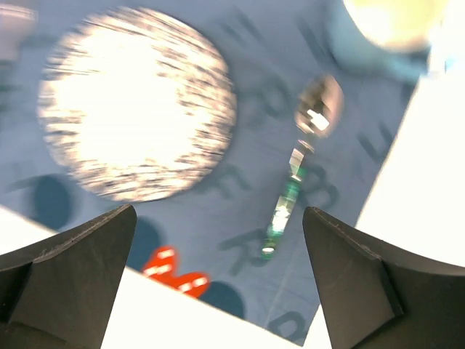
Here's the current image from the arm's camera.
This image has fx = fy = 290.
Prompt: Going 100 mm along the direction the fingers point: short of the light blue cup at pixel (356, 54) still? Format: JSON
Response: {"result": true}

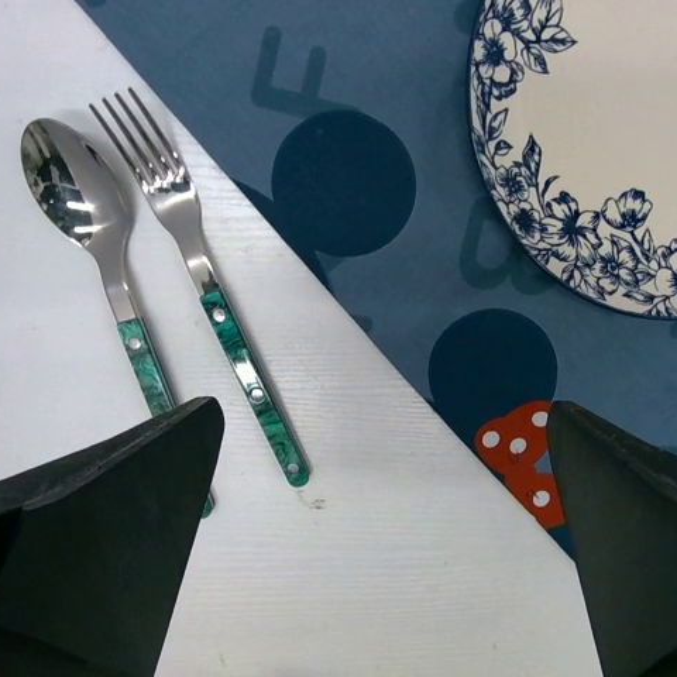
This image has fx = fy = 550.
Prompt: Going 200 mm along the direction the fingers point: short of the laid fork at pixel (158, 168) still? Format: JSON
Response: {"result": false}

